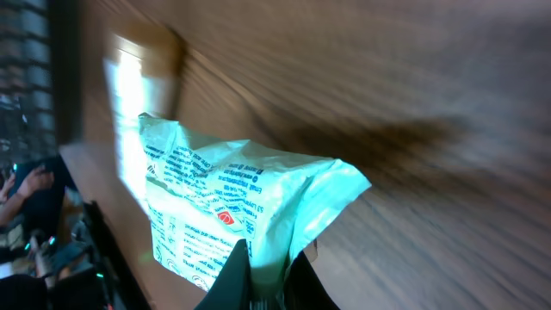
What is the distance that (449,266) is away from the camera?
0.403ft

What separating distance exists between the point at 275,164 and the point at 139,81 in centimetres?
18.0

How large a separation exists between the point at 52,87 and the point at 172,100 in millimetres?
295

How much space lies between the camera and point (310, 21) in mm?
151

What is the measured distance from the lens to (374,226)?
144 millimetres

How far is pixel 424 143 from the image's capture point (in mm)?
122

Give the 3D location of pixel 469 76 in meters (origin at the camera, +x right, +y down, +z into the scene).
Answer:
(0.076, -0.030, 0.108)

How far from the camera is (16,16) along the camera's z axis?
35.0cm

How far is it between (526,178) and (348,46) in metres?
0.09

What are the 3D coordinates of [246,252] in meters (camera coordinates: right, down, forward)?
(-0.008, 0.029, 0.081)

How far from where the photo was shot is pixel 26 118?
1.354 feet

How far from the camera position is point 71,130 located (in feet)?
1.56

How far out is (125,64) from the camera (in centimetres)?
22.0

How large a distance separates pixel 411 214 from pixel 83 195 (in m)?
0.62

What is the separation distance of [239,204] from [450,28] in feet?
0.35

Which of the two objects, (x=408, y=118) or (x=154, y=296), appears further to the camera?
(x=154, y=296)

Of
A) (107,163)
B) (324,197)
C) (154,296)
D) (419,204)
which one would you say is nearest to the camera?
(324,197)

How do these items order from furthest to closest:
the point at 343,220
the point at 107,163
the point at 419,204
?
the point at 107,163, the point at 343,220, the point at 419,204

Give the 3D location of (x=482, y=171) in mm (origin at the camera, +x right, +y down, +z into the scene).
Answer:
(83, 7, 109)

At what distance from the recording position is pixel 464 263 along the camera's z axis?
0.12 metres

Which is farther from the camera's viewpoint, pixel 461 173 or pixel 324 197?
pixel 461 173

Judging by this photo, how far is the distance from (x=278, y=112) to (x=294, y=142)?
0.02 m

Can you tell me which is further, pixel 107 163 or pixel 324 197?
pixel 107 163
